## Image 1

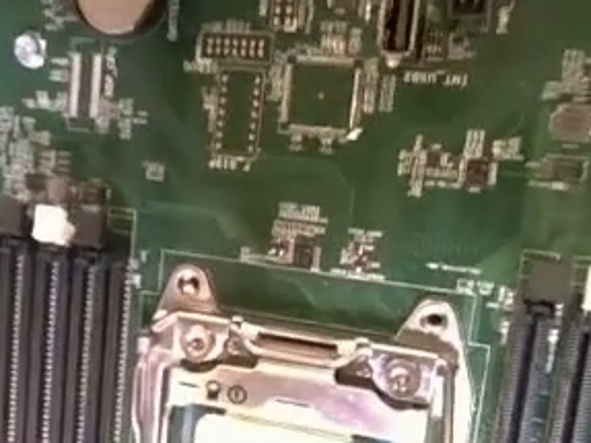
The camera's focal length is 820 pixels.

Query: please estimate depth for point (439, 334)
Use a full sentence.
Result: The image puts point (439, 334) at a depth of 180 mm.
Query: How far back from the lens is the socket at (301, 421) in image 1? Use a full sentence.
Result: The range from the camera to the socket at (301, 421) in image 1 is 181 mm.
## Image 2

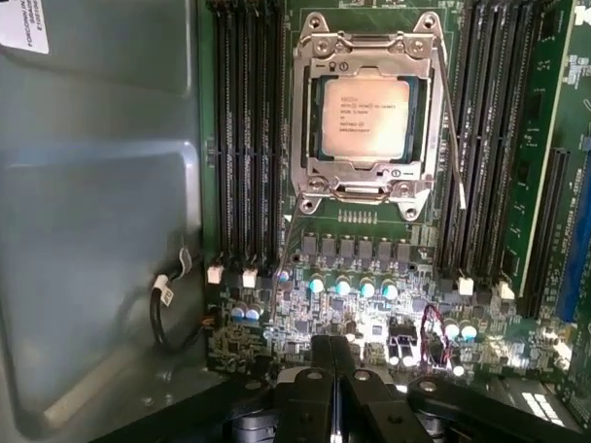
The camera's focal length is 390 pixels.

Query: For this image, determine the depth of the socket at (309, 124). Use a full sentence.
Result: From the viewpoint of this photo, the socket at (309, 124) is 200 mm away.
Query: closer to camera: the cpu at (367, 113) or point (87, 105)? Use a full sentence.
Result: Between the cpu at (367, 113) and point (87, 105), the one closer to the camera is point (87, 105).
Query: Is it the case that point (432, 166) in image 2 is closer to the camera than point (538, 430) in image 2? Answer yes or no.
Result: No.
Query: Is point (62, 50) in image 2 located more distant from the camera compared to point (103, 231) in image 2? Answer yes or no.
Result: No.
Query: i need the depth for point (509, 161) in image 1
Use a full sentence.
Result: The camera is separated from point (509, 161) in image 1 by 175 mm.
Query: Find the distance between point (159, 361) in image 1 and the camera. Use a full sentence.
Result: In camera coordinates, point (159, 361) in image 1 has a depth of 189 mm.
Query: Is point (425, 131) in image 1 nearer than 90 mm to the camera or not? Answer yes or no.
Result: No.
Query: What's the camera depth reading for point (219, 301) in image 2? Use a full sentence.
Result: Point (219, 301) in image 2 has a depth from the camera of 237 mm.
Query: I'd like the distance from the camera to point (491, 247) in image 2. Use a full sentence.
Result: The estimated depth of point (491, 247) in image 2 from the camera is 201 mm.
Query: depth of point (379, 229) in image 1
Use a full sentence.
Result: From the lens, point (379, 229) in image 1 is about 181 mm away.
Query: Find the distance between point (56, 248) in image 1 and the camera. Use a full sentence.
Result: The z-distance from the camera to point (56, 248) in image 1 is 186 mm.
